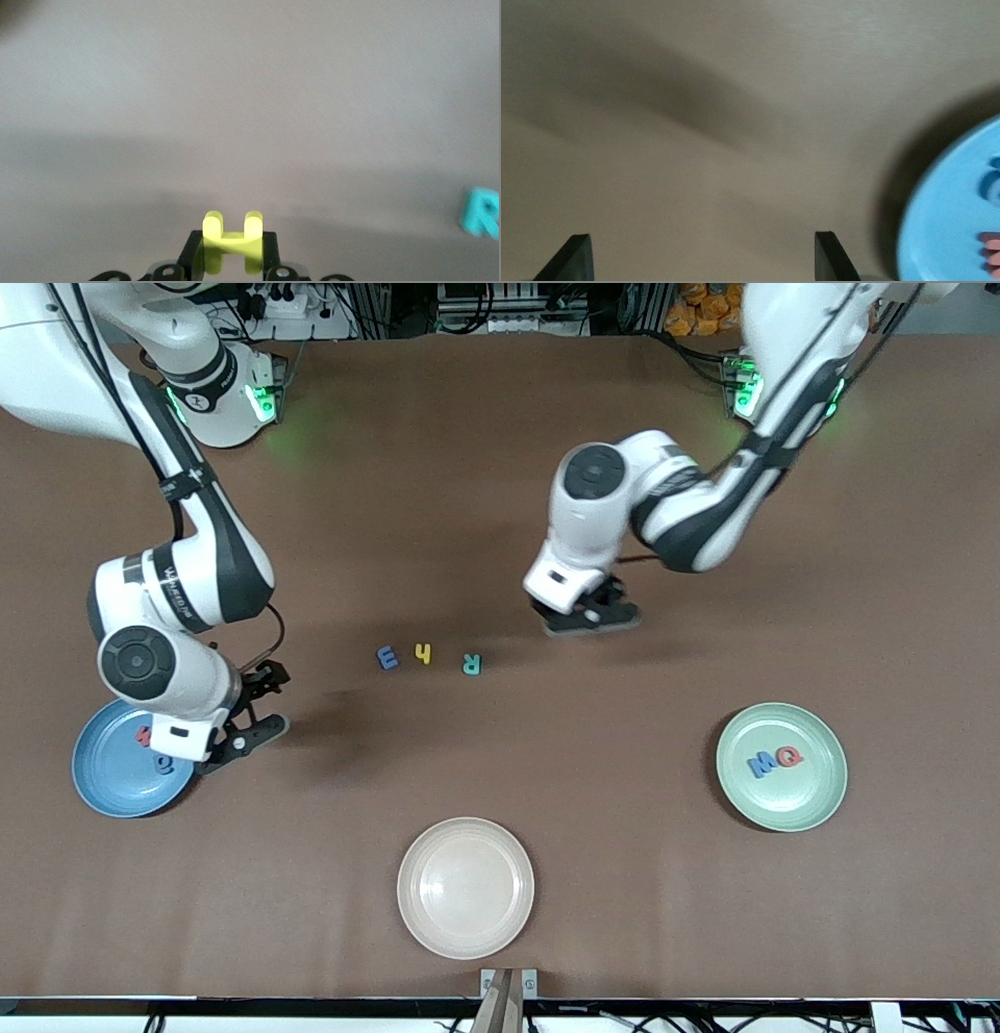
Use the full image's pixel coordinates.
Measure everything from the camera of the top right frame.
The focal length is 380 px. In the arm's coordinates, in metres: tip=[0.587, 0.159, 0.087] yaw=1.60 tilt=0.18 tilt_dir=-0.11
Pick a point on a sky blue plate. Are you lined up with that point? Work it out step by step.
Sky blue plate: pixel (946, 255)
Spot straight below the gripper: (714, 151)
Error right in the image ≈ 0.163 m
Error up in the image ≈ -0.078 m
Image right, in the arm's axes = (cos(yaw), sin(yaw)) = (cos(1.60), sin(1.60)) = (-0.029, 1.000)
Image up, in the arm's axes = (-sin(yaw), cos(yaw)) = (-1.000, -0.029)
Move = error right × image right + error up × image up = 0.163 × (-0.029, 1.000) + (-0.078) × (-1.000, -0.029) = (0.073, 0.165) m
Target = tip + move = (0.587, 0.159) + (0.073, 0.165) = (0.660, 0.324) m
Distance to move = √(0.073² + 0.165²) = 0.180 m
Lined up (within 0.02 m)? 0.180 ≥ 0.02, so no
